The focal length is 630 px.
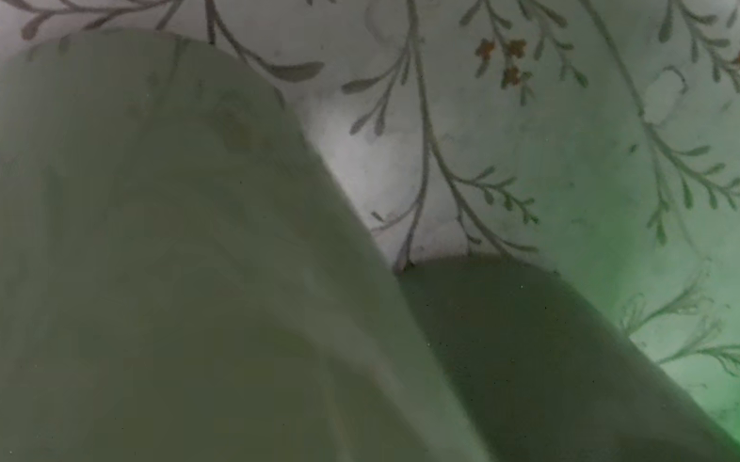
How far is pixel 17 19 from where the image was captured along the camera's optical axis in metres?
0.100

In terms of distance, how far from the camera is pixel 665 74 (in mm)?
157

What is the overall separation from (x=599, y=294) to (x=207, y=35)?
0.379 ft

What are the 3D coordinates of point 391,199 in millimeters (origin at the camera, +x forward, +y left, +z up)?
(150, -3, 7)

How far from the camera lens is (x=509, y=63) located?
0.142 metres

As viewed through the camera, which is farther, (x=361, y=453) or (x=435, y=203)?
(x=435, y=203)

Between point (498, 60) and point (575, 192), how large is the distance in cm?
3.8

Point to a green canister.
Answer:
[110,327]

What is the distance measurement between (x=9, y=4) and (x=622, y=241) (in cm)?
14.7

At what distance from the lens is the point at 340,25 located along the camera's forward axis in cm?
12.4

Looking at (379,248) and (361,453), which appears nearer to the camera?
(361,453)

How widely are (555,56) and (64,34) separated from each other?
0.100 metres

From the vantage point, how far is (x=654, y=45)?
0.499 feet

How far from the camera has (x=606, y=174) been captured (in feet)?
0.544

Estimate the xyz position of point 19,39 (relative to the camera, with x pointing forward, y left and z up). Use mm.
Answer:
(102, 63, 32)

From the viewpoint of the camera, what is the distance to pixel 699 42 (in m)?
0.156

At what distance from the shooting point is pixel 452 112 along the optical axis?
144 millimetres
